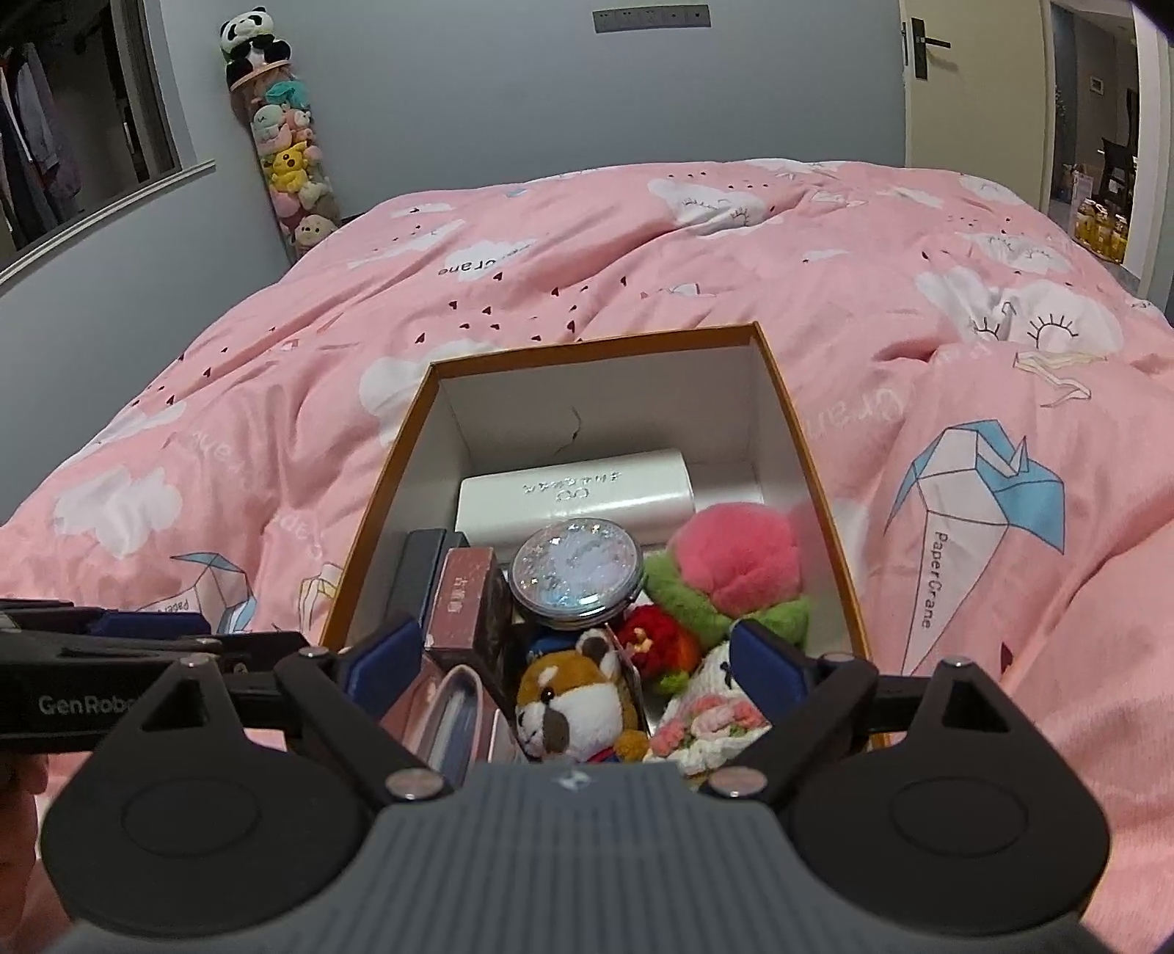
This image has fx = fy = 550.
Estimate how far from the lens the box at pixel (703, 392) is.
(1) 36.0cm (2) 24.5cm
1
Looking at the picture, what's the actual width of the round glittery compact at pixel (577, 574)?
(1) 14.3cm (2) 6.8cm
2
what is distance of the round glittery compact at pixel (577, 574) to the camera
(1) 7.4cm (2) 28.0cm (3) 14.4cm
2
